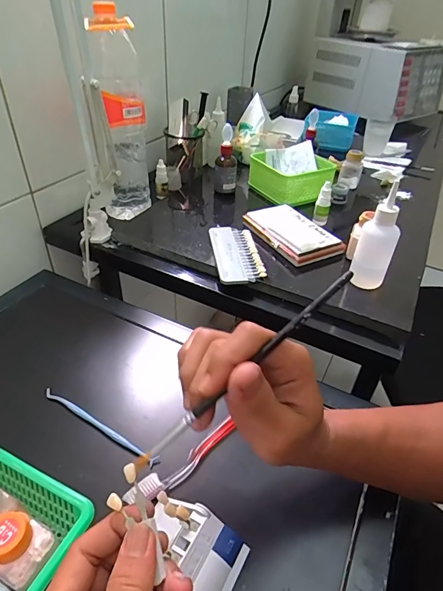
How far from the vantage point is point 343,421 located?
12.79 inches

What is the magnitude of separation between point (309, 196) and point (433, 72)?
102.8 centimetres

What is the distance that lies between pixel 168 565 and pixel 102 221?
0.525 meters

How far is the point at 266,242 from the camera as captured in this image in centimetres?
62.1

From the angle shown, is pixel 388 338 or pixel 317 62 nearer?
pixel 388 338

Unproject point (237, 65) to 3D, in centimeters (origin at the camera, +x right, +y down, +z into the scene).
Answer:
(4.9, -69.3, 114.7)

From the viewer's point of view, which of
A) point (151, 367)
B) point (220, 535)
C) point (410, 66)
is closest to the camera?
point (220, 535)

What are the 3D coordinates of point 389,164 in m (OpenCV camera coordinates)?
(0.419, -0.326, 0.946)

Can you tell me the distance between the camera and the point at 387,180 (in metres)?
0.853

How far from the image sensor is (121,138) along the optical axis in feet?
2.066

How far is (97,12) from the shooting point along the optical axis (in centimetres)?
55.5

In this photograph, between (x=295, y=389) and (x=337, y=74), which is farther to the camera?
(x=337, y=74)

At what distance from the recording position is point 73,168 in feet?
2.113

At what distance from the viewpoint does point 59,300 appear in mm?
592

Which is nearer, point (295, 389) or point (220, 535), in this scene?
point (295, 389)

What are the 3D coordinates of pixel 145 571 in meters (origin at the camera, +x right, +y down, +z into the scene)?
(-0.042, 0.153, 0.211)

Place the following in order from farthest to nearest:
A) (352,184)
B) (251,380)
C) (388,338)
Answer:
(352,184)
(388,338)
(251,380)

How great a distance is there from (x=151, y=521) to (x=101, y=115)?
52.1 centimetres

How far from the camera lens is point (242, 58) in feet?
3.754

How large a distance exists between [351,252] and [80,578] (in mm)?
523

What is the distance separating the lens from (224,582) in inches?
12.28

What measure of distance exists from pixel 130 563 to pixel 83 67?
0.571 m

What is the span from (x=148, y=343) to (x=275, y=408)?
34.2 centimetres
